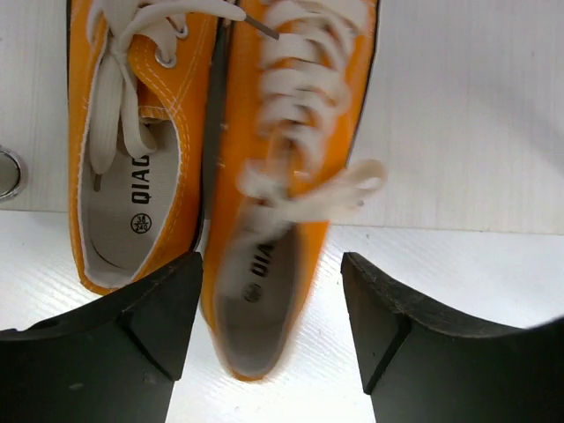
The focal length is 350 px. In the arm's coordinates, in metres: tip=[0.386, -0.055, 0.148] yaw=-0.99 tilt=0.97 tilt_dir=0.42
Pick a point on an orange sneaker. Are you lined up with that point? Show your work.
Orange sneaker: pixel (296, 87)
Spot straight below the gripper: (265, 252)
Offset right in the image ≈ 0.010 m
Offset up in the image ≈ 0.071 m
Image right, in the arm's axes = (cos(yaw), sin(yaw)) = (cos(-0.99), sin(-0.99)) = (0.549, -0.836)
Image up, in the arm's axes = (-sin(yaw), cos(yaw)) = (0.836, 0.549)
Move = offset right * image right + offset up * image up = 0.010 * (0.549, -0.836) + 0.071 * (0.836, 0.549) = (0.065, 0.031) m
Goal = tip + move = (0.386, -0.055) + (0.065, 0.031) = (0.451, -0.024) m
Length of the move = sqrt(0.065^2 + 0.031^2) = 0.072 m
Lined up (within 0.02 m)? 0.072 >= 0.02, so no
